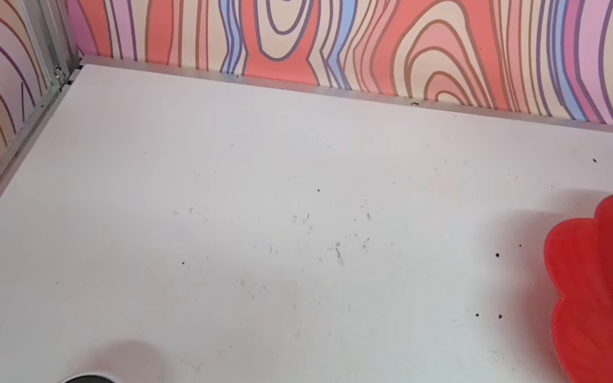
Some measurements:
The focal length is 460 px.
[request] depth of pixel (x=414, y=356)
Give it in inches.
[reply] 13.8
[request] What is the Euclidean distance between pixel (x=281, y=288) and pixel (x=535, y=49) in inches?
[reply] 15.6
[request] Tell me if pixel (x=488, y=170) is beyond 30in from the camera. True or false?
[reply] False
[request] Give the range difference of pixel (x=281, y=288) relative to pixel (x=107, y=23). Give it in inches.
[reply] -6.3
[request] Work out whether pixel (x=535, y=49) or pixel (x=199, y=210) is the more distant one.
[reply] pixel (x=535, y=49)
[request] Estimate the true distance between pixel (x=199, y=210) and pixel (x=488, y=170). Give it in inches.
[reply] 11.8
